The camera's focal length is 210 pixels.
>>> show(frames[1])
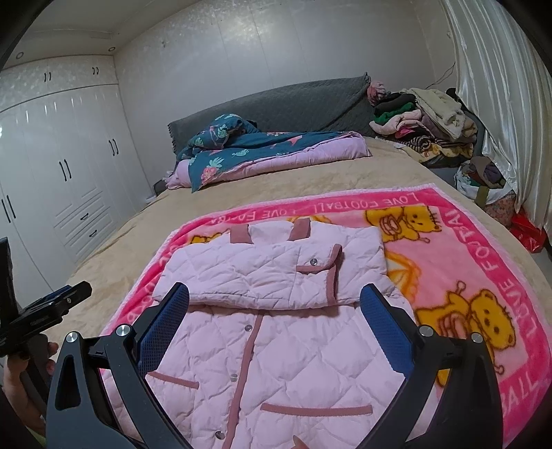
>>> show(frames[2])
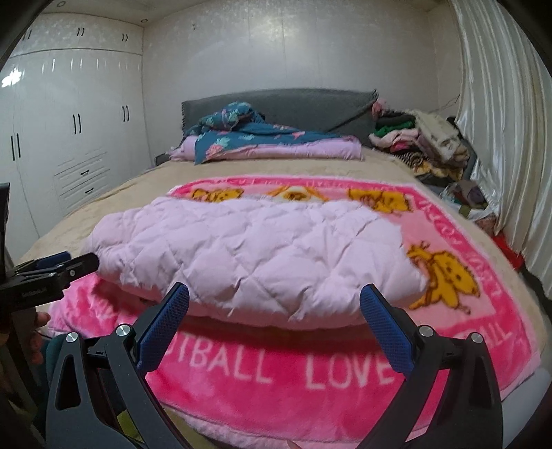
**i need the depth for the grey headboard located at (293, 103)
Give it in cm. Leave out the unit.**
193.3

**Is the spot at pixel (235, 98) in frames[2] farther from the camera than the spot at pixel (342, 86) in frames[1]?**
Yes.

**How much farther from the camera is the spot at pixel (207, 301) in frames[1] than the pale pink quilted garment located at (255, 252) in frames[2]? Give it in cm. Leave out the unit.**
10.1

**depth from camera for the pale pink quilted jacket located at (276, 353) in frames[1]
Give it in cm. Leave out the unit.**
28.4

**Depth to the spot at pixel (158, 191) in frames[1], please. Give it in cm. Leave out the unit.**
219.8

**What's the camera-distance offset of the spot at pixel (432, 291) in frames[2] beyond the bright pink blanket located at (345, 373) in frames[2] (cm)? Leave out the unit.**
7.6

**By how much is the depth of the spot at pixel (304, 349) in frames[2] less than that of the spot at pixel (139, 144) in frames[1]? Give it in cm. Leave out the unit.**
208.7

